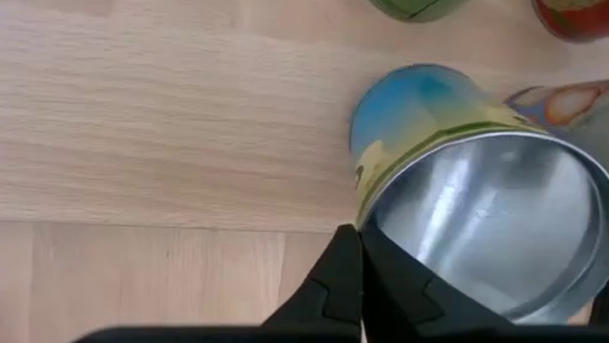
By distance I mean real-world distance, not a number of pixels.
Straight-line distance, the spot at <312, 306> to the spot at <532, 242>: 9.4 centimeters.
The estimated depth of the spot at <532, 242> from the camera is 12.4 centimeters.
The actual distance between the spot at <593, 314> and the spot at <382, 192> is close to 28.6 centimeters.
